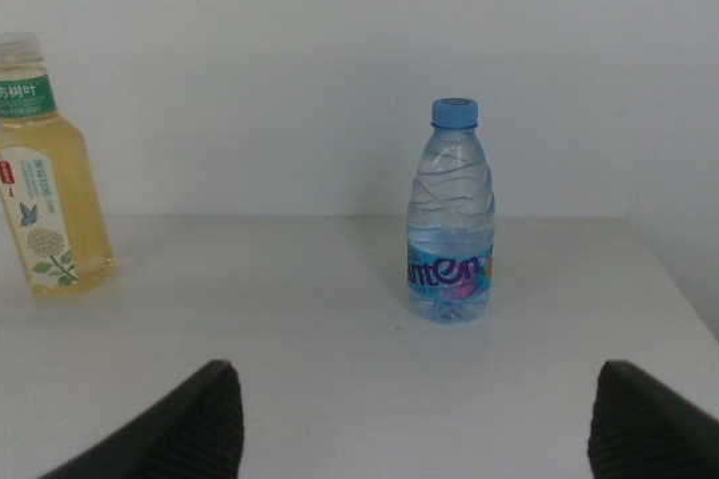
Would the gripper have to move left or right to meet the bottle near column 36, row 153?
Relative to my fingers, the bottle near column 36, row 153 is on my left.

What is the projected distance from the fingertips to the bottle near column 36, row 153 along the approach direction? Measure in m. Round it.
Only counting the approach direction, the bottle near column 36, row 153 is forward of the fingertip plane by 0.35 m.

